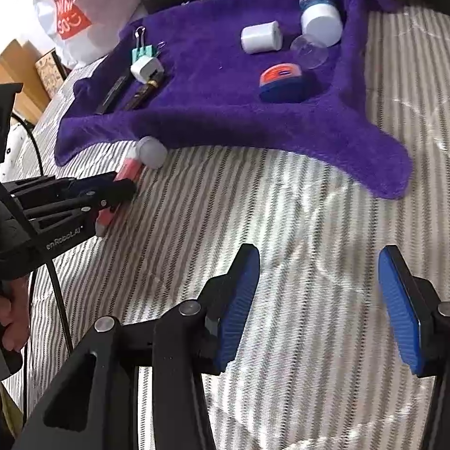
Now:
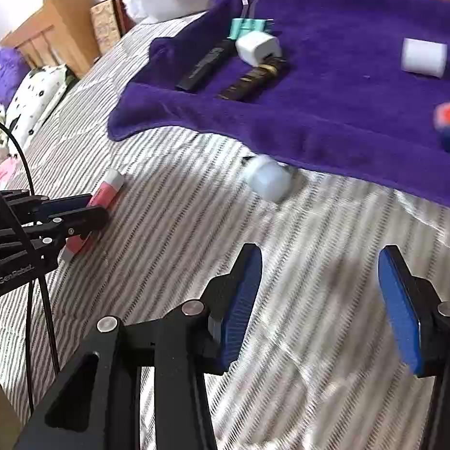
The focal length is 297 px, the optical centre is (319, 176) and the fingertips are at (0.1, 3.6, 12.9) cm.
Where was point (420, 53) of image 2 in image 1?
[254, 36]
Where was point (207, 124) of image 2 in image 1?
[113, 134]
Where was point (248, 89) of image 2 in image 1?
[138, 102]
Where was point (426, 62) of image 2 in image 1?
[261, 41]
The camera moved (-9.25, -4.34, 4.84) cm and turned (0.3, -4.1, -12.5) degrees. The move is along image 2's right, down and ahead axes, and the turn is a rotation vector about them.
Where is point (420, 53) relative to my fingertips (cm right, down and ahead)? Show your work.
In image 1: (254, 36)
Lens distortion: too large to triangulate
Depth ≈ 20.9 cm
Right of the camera ≈ 7.9 cm
Down from the camera ≈ -9.6 cm
Offset = (right, down, depth) − fingertips = (7.9, -9.6, 20.9) − (0.1, 3.6, 12.9) = (7.8, -13.2, 8.0) cm
Would closing now pinch that exact spot? no
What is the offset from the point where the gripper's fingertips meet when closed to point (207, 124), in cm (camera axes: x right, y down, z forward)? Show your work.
In image 1: (113, 134)
Lens distortion: too large to triangulate
Depth ≈ 20.8 cm
Right of the camera ≈ -8.4 cm
Down from the camera ≈ -3.9 cm
Offset = (right, down, depth) − fingertips = (-8.4, -3.9, 20.8) − (0.1, 3.6, 12.9) = (-8.5, -7.5, 7.9) cm
Would closing now pinch that exact spot? no
